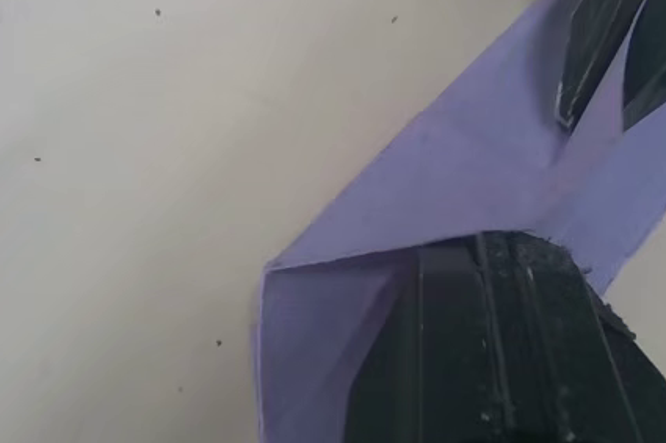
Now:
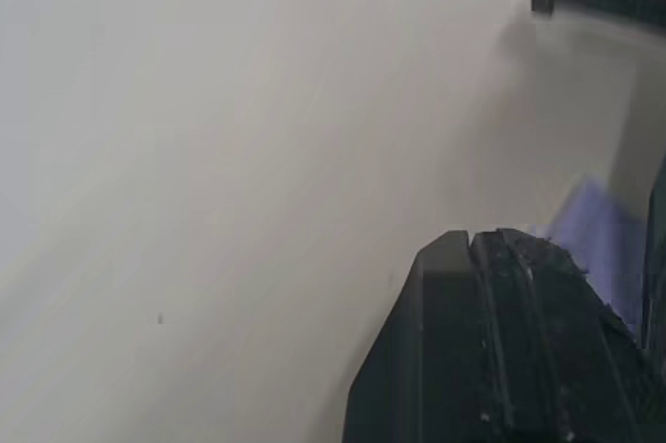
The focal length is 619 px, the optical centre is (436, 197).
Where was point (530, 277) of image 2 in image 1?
on the gripper
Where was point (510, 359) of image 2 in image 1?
on the gripper
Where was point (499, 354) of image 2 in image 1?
on the gripper
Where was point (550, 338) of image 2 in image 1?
on the gripper
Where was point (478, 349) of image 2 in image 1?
on the gripper
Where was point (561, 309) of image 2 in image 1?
on the gripper
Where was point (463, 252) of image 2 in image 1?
on the gripper
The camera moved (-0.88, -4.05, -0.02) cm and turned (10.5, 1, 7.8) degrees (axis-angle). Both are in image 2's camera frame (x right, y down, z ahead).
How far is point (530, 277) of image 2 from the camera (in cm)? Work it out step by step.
Match in image 1: it moves with the camera, so can't triangulate
Estimated depth: about 7.2 cm
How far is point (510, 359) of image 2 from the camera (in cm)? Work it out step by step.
Match in image 1: it moves with the camera, so can't triangulate
Estimated depth: about 6.2 cm
